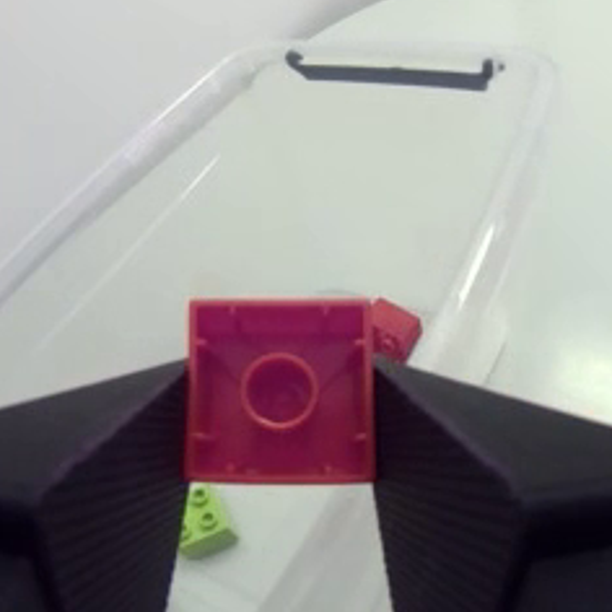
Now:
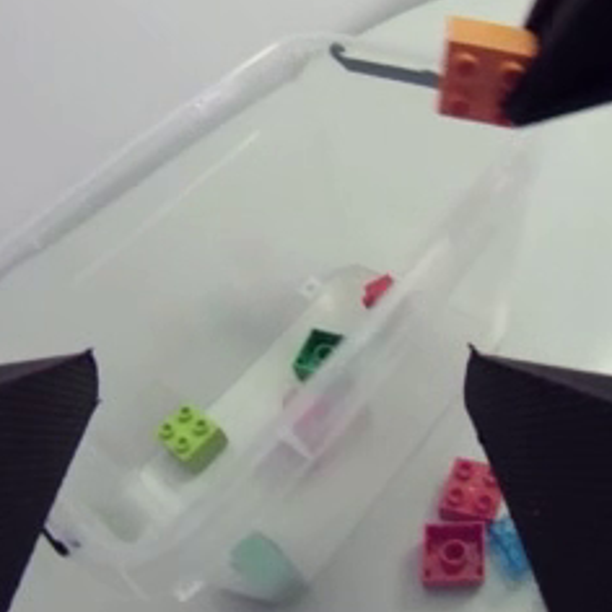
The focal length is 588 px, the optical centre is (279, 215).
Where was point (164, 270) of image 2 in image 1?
[135, 322]
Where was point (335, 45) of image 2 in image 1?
[291, 53]
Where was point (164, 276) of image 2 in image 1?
[136, 328]
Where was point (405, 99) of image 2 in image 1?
[370, 101]
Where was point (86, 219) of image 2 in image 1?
[42, 273]
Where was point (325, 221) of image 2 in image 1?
[294, 246]
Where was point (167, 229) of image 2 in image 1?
[132, 274]
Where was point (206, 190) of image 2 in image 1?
[168, 226]
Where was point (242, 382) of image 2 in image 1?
hidden
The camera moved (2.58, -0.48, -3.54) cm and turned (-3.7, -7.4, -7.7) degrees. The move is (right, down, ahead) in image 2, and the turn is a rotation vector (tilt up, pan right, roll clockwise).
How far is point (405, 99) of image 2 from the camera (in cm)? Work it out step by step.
Match in image 1: (370, 101)
Lens distortion: small
Corrected for the turn = (370, 101) rotated by (3.7, 7.4, 7.7) degrees = (469, 76)
Parallax in x = 469 - 405 = 64 px
Pixels from centre = 469 - 279 = 190 px
Depth = (focal length × move right - pixels from centre × move ahead) / parallax = (588 × 2.58 - 190 × (-3.54)) / 64 = (1517.04 - (-672.6)) / 64 = 2189.64 / 64 = 34.2 cm
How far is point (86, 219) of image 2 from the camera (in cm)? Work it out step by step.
Match in image 1: (42, 273)
Lens distortion: too large to triangulate
Depth ≈ 29.3 cm
